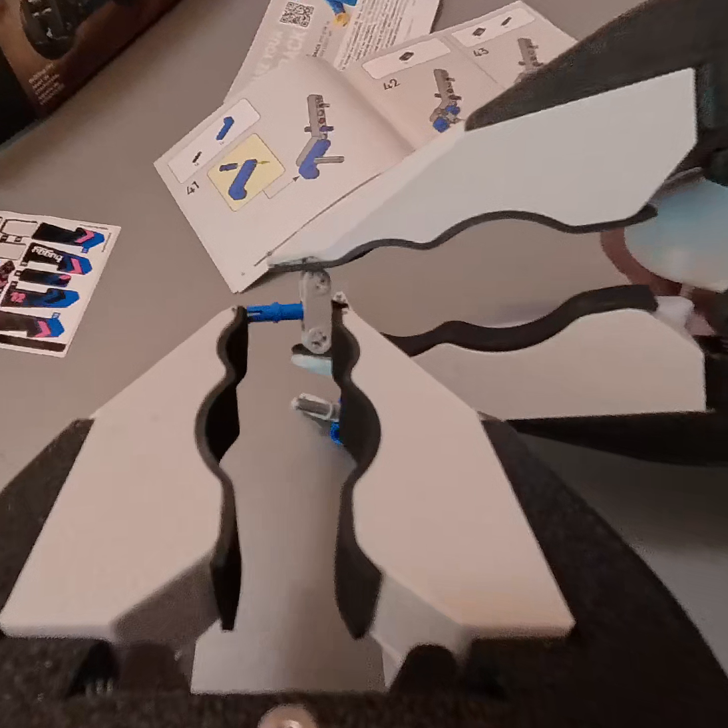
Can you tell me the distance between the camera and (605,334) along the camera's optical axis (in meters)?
0.126

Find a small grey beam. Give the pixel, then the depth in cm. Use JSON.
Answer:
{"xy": [313, 307], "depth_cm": 14.3}

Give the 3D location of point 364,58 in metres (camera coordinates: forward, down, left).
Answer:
(0.322, -0.180, 0.003)

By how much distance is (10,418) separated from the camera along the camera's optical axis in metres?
0.215

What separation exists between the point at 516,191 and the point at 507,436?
0.056 metres

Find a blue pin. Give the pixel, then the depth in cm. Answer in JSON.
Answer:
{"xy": [271, 311], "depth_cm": 14.2}

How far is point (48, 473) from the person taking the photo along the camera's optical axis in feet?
0.255

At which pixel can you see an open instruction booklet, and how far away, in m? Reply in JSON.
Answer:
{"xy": [310, 148], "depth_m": 0.267}

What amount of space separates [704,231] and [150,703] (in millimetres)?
140

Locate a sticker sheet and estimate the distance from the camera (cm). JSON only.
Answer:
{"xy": [20, 279], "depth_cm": 24.7}

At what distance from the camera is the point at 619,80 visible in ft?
0.363

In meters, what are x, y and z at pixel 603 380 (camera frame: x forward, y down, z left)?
(0.130, 0.004, -0.052)

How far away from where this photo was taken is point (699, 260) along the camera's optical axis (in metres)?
0.134

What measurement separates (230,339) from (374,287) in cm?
14.7

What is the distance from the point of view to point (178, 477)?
0.080 meters

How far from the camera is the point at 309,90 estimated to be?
0.928ft

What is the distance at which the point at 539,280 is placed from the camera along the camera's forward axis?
265mm
